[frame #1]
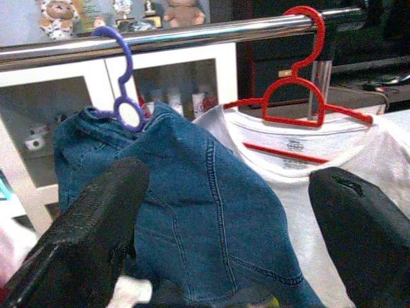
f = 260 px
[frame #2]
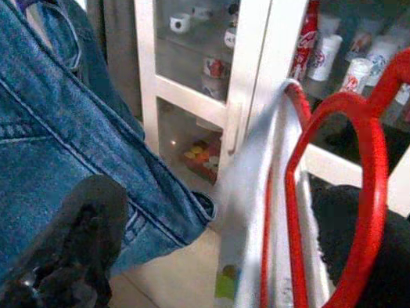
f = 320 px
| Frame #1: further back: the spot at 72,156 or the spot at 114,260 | the spot at 72,156 |
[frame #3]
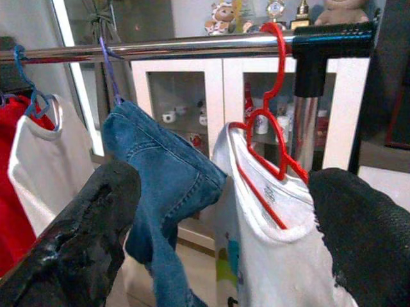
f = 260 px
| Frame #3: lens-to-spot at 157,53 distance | 0.275 m |
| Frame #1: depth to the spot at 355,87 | 1.024 m |
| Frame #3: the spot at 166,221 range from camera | 0.296 m |
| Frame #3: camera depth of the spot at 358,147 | 0.718 m |
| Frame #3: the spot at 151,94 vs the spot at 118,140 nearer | the spot at 118,140 |
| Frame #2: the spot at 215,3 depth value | 0.876 m |
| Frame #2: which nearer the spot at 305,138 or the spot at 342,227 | the spot at 342,227 |
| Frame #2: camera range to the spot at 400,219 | 0.072 m |
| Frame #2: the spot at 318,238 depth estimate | 0.095 m |
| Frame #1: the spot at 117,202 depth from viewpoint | 0.072 m |
